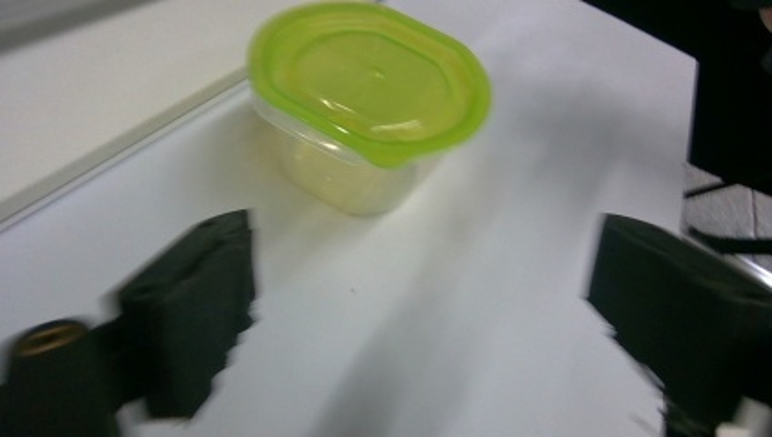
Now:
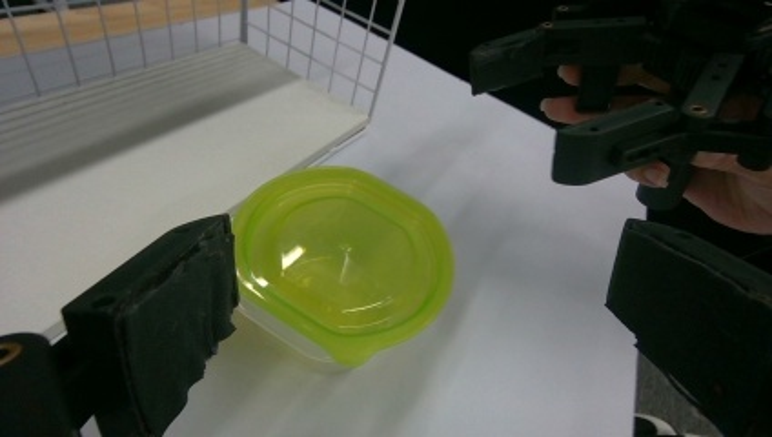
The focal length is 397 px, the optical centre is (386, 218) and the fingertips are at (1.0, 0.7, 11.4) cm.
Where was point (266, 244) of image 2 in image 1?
[289, 68]
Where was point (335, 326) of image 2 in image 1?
[368, 135]
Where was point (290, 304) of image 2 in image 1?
[317, 113]
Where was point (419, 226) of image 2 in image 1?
[452, 58]
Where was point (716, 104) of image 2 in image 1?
out of view
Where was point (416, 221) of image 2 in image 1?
[448, 53]
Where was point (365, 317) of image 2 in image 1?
[399, 131]
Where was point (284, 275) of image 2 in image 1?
[312, 93]
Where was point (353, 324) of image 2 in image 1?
[387, 137]
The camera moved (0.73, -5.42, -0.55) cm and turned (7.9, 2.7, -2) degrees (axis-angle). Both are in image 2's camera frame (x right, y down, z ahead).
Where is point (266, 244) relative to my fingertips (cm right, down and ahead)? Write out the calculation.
Match in image 1: (289, 68)
Lens distortion: small
Corrected for the turn = (289, 68) rotated by (-7.9, -2.7, 2) degrees = (278, 123)
Shift in y = 123 − 244 = -121 px
Pixels from centre = 123 − 218 = -95 px
Depth = (focal length × move down − pixels from centre × move ahead) ÷ shift = (397 × (-5.42) − (-95) × (-0.55)) ÷ (-121) = (-2151.74 − 52.25) ÷ (-121) = -2203.99 ÷ (-121) = 18.2 cm
Right of the camera = (x − centre x) × depth ÷ focal length = (266 − 386) × 18.2 ÷ 397 = -5.5 cm
Down from the camera = (y − centre y) × depth ÷ focal length = (244 − 218) × 18.2 ÷ 397 = 1.2 cm
Offset = (right, down, depth) − fingertips = (-5.5, 1.2, 18.2) − (1.0, 0.7, 11.4) = (-6.5, 0.5, 6.8) cm
If I closed now, would that point be between the fingertips? no
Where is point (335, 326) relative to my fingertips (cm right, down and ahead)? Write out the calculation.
Match in image 1: (368, 135)
Lens distortion: small
Corrected for the turn = (368, 135) rotated by (-7.9, -2.7, 2) degrees = (352, 190)
Shift in y = 190 − 326 = -136 px
Pixels from centre = 190 − 218 = -28 px
Depth = (focal length × move down − pixels from centre × move ahead) ÷ shift = (397 × (-5.42) − (-28) × (-0.55)) ÷ (-136) = (-2151.74 − 15.4) ÷ (-136) = -2167.14 ÷ (-136) = 15.9 cm
Right of the camera = (x − centre x) × depth ÷ focal length = (335 − 386) × 15.9 ÷ 397 = -2.0 cm
Down from the camera = (y − centre y) × depth ÷ focal length = (326 − 218) × 15.9 ÷ 397 = 4.3 cm
Offset = (right, down, depth) − fingertips = (-2.0, 4.3, 15.9) − (1.0, 0.7, 11.4) = (-3.0, 3.6, 4.5) cm
If I closed now, would that point be between the fingertips? no
